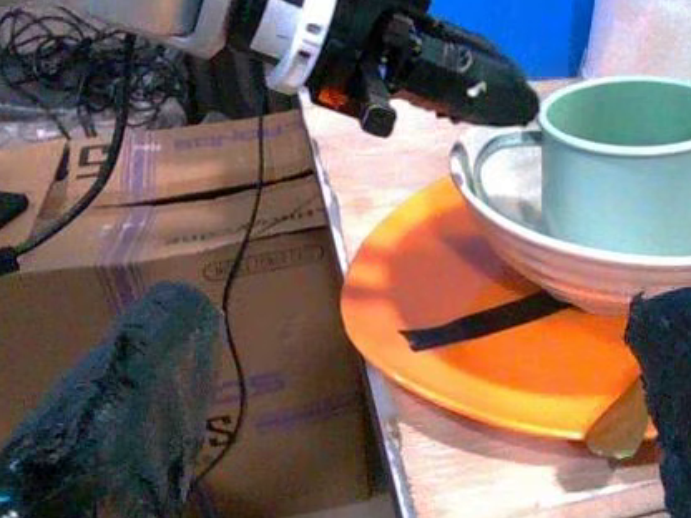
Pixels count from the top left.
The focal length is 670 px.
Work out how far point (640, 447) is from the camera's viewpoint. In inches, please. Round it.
~10in
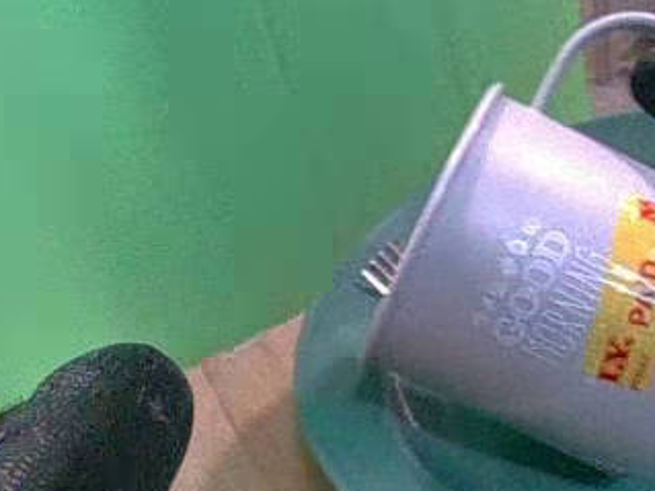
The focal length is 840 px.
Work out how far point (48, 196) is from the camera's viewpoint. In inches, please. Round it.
~14in
